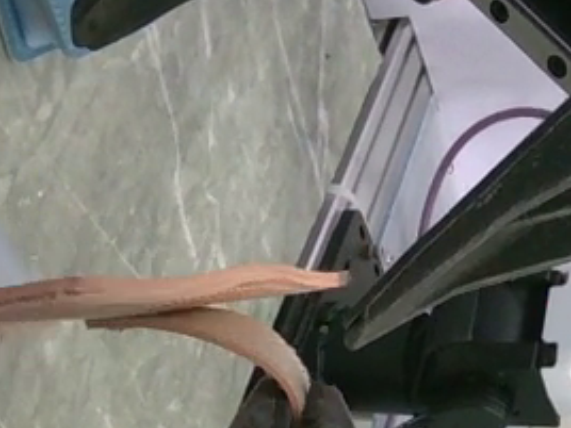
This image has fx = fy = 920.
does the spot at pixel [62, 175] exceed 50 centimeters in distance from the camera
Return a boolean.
false

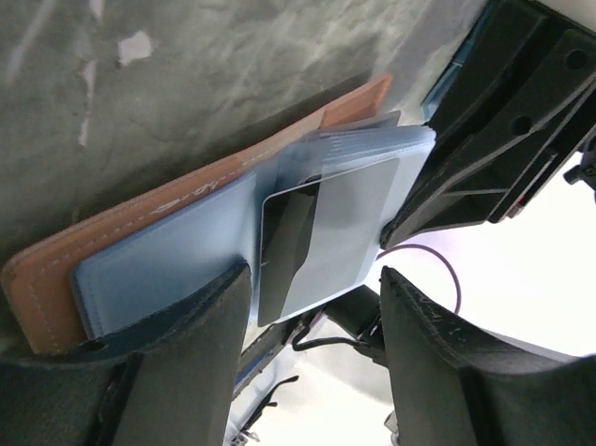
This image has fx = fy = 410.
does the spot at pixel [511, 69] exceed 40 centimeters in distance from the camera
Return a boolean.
false

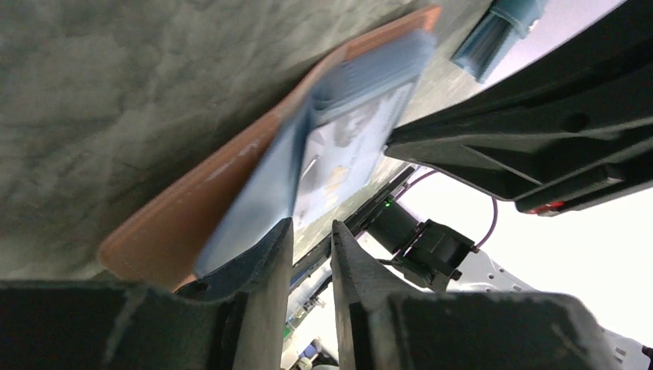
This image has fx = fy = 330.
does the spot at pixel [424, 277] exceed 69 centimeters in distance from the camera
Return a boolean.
false

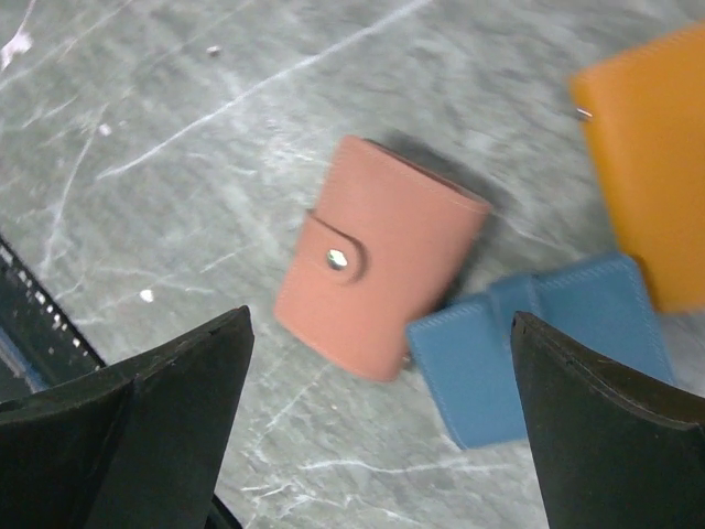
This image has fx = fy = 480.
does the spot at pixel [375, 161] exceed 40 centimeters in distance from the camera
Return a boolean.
false

